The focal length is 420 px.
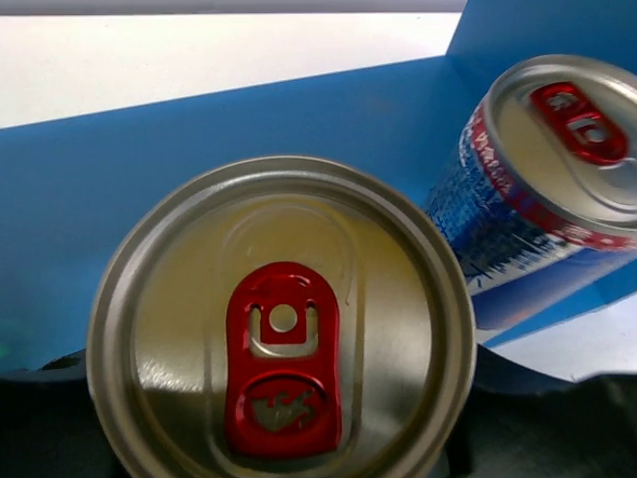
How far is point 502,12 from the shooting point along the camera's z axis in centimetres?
24.7

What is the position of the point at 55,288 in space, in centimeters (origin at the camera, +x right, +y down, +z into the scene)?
(-12.7, 2.4, 20.3)

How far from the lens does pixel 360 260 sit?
8.1 cm

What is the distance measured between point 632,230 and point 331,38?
10.84 inches

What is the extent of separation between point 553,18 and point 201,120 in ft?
0.667

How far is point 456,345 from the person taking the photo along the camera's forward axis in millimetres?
74

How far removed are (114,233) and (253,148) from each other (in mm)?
91

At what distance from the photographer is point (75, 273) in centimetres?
20.7

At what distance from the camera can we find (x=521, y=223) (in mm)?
92

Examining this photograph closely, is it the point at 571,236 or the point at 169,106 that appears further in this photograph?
the point at 169,106

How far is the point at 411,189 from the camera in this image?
0.249m

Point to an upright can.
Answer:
(282,332)

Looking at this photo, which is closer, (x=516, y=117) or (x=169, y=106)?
(x=516, y=117)

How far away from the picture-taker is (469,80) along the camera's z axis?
0.290 meters

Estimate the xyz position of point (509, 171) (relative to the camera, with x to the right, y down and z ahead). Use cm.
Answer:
(4.0, -1.4, 8.8)

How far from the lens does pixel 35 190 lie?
0.227 meters

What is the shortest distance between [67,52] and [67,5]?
0.044 m

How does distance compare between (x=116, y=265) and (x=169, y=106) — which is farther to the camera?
(x=169, y=106)
